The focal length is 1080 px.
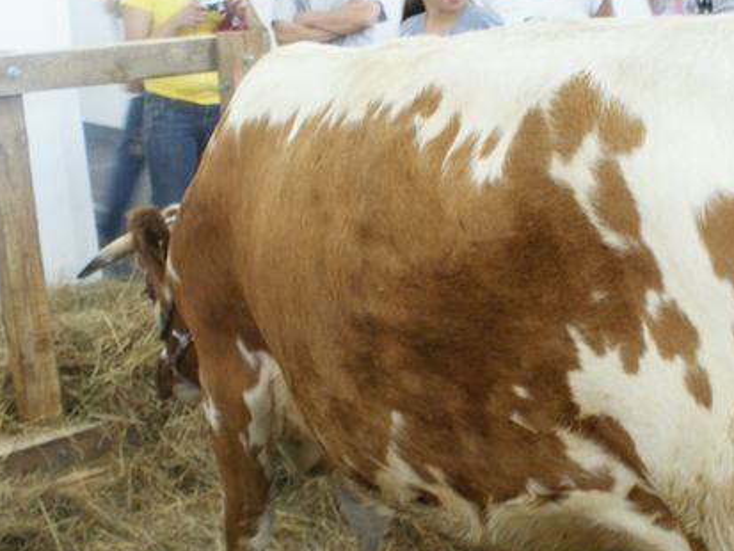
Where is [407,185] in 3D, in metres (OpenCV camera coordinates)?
(0.07, -0.15, 1.75)

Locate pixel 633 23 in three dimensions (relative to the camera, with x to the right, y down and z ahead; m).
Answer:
(0.40, -0.38, 1.61)

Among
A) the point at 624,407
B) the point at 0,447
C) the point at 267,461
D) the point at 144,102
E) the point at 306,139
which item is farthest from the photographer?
the point at 144,102

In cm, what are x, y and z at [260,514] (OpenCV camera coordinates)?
(-26, 60, 272)

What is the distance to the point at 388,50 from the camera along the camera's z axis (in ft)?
6.99

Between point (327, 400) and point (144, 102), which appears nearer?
point (327, 400)

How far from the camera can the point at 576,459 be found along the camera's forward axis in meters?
1.62

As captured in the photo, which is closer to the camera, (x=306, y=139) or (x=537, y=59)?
(x=537, y=59)

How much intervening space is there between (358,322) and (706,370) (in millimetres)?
709

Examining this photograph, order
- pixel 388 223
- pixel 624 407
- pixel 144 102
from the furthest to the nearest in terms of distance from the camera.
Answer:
pixel 144 102 → pixel 388 223 → pixel 624 407

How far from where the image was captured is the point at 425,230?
5.56 feet

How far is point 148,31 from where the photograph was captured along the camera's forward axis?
4.81 meters

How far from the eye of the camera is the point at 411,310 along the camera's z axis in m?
1.76

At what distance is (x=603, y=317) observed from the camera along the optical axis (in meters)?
1.47

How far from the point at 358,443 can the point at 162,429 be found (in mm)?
1823

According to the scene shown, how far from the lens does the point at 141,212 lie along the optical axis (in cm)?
289

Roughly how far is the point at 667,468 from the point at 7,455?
2.62 meters

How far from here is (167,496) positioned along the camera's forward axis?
11.6 ft

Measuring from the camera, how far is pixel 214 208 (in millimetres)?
2445

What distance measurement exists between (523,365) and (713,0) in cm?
216

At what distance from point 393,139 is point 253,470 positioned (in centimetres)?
113

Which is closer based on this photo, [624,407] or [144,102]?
[624,407]

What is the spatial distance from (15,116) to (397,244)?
6.77 feet
